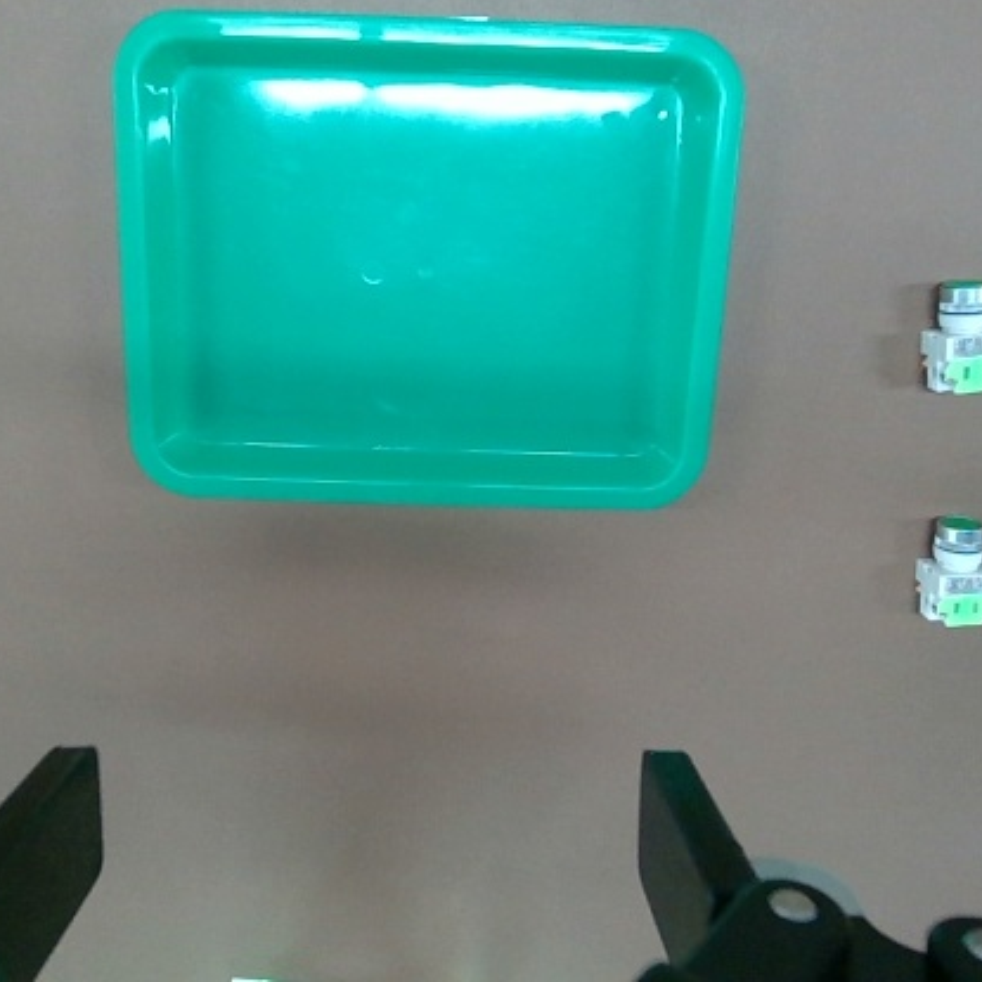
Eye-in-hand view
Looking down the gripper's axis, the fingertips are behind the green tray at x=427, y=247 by 37.4 centimetres.
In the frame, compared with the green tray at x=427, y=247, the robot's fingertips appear lower.
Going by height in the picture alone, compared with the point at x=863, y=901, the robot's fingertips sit higher.
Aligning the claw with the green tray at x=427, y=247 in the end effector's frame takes 0.7 centimetres to the right and 13.1 centimetres up.
